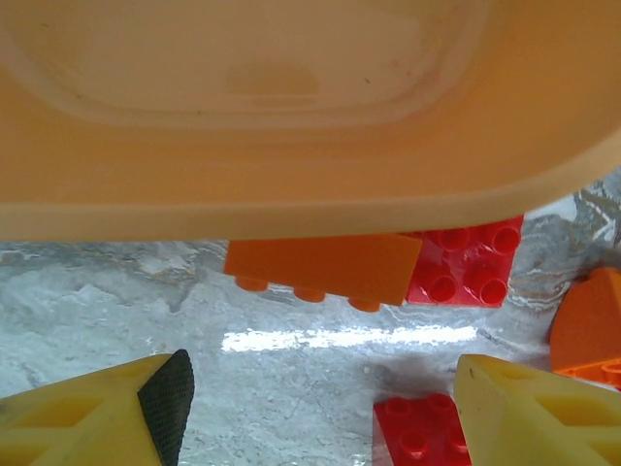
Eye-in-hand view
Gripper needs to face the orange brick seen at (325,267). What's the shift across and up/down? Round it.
Right by 0 cm; up by 2 cm
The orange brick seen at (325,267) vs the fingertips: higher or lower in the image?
Higher
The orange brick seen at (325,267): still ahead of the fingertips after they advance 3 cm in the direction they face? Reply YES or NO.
NO
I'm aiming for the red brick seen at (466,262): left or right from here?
Right
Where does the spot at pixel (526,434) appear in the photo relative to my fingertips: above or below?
Below
